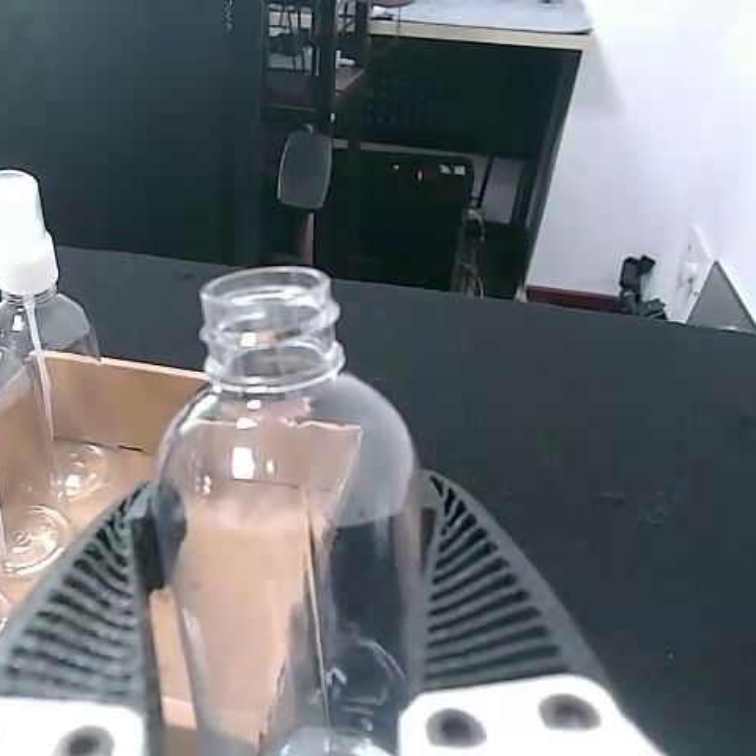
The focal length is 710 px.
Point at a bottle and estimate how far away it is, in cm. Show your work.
Pixel: (292, 479)
Endpoints: (158, 511), (419, 511)
Size in pixels = 419 − 158 = 261 px
Real size ≈ 4.2 cm
Distance = focal length × real size / size in pixels = 710 × 4.2 / 261 = 11.4 cm
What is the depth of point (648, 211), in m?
1.579
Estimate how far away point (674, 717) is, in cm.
24.9
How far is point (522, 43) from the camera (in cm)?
141.8
